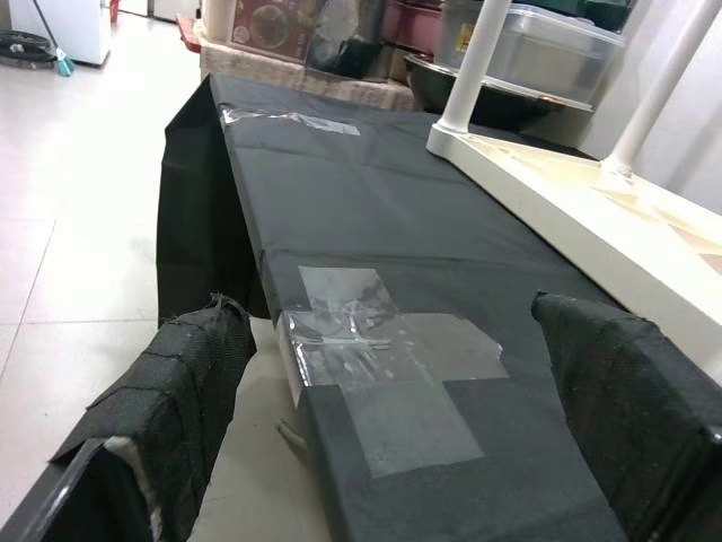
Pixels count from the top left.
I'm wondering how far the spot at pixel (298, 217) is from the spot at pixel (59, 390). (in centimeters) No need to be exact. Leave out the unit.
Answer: 85
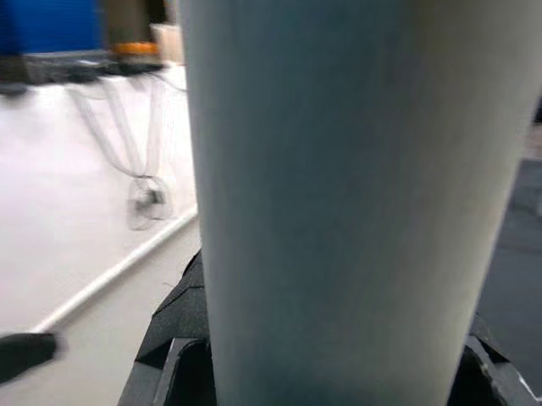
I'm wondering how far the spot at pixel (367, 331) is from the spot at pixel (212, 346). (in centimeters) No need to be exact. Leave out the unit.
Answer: 3
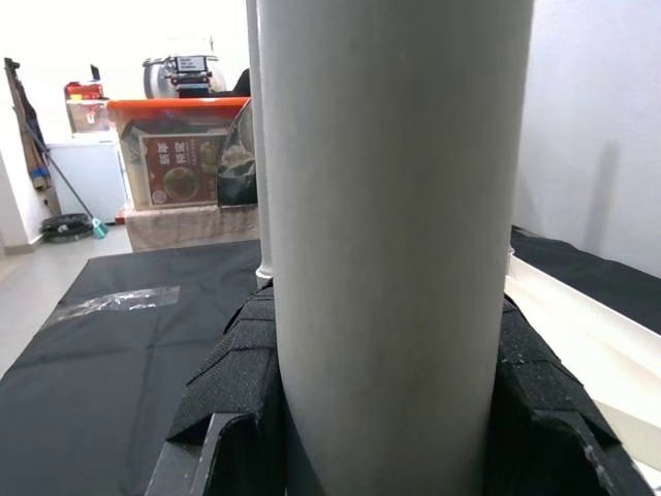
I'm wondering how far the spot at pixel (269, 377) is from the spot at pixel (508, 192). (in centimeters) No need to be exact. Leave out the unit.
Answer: 5
